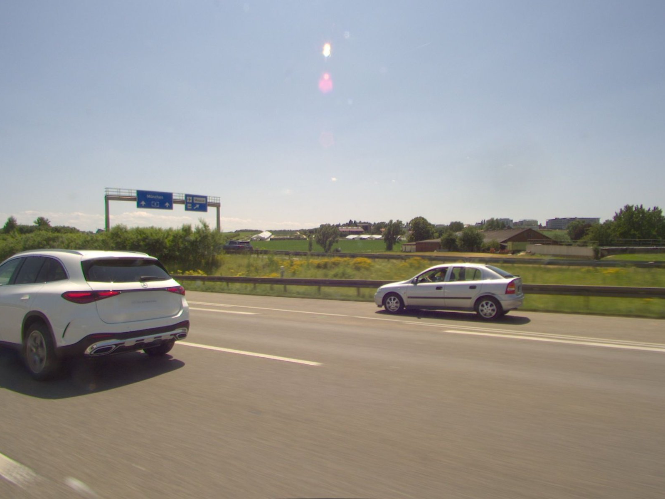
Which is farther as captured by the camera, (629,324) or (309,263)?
(309,263)

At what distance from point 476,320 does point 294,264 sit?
58.8 feet

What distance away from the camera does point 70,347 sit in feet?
15.6

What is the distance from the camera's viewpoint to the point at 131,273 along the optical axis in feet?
15.0

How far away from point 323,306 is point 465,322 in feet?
16.8

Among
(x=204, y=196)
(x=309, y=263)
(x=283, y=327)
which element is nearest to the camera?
(x=283, y=327)

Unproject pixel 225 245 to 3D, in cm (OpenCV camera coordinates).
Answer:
(-912, -35, 3461)

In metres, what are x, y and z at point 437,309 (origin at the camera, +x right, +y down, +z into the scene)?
(2.84, 1.55, 11.06)

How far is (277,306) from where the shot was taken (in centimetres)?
1413

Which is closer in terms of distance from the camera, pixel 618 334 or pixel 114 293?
pixel 114 293

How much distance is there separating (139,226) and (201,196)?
30061 mm

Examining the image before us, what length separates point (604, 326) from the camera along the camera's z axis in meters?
9.74

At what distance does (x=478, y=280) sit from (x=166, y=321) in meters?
8.59

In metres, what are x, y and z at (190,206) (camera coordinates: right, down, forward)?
(-22.20, -6.43, 63.43)

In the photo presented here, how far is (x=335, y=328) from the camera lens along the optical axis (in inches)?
372

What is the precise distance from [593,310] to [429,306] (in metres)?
5.46

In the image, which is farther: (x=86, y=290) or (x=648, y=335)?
(x=648, y=335)

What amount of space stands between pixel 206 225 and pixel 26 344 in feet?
94.9

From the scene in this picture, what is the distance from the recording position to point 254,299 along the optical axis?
55.4 ft

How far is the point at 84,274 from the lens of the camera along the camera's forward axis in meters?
4.94

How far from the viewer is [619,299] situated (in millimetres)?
12040

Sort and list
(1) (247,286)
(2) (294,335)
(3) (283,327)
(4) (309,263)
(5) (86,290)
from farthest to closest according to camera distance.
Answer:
1. (4) (309,263)
2. (1) (247,286)
3. (3) (283,327)
4. (2) (294,335)
5. (5) (86,290)

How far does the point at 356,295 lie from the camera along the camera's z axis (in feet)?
55.6
